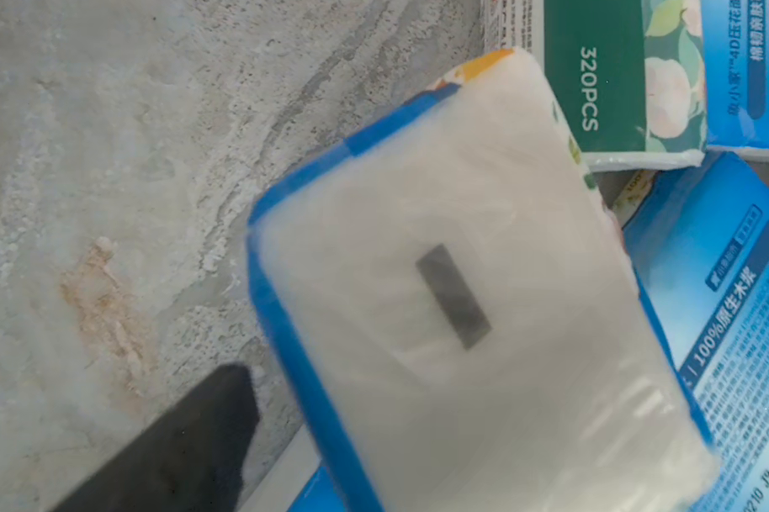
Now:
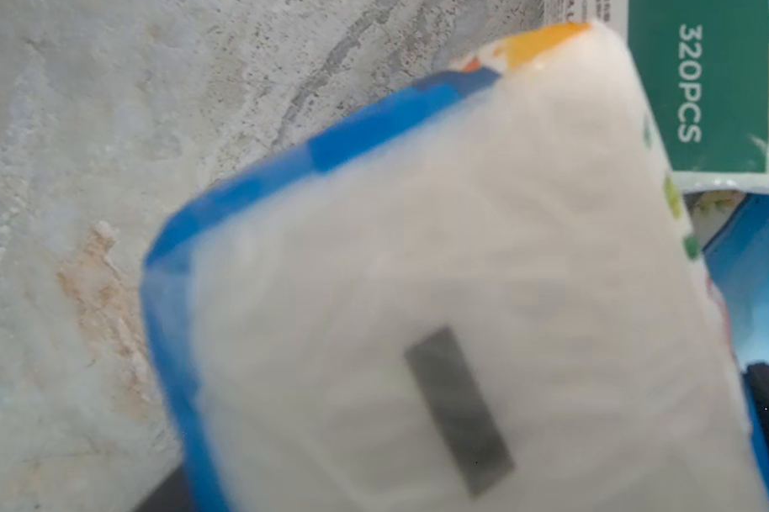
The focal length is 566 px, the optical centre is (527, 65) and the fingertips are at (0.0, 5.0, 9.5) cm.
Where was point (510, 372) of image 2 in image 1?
[483, 269]
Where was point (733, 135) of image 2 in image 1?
[621, 125]
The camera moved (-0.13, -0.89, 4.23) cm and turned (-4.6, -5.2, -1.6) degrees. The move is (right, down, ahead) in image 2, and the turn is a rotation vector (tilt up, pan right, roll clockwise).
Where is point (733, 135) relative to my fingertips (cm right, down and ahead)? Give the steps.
Match in image 1: (621, 125)
Lens distortion: small
Corrected for the turn = (621, 125) rotated by (4.6, 5.2, 1.6) degrees = (673, 83)
Disparity in x = 673 - 733 = -60 px
Pixels from centre = 673 - 527 = 146 px
Depth = (focal length × move right - pixels from centre × move ahead) / disparity = (566 × (-0.13) - 146 × 4.23) / (-60) = (-73.58 - 617.58) / (-60) = -691.16 / (-60) = 11.5 cm
Right of the camera = (x - centre x) × depth / focal length = (733 - 527) × 11.5 / 566 = 4.2 cm
Down from the camera = (y - centre y) × depth / focal length = (135 - 65) × 11.5 / 566 = 1.4 cm
Offset = (right, down, depth) - fingertips = (4.2, 1.4, 11.5) - (0.0, 5.0, 9.5) = (4.2, -3.6, 2.0) cm
Is that point where the fingertips would close? no
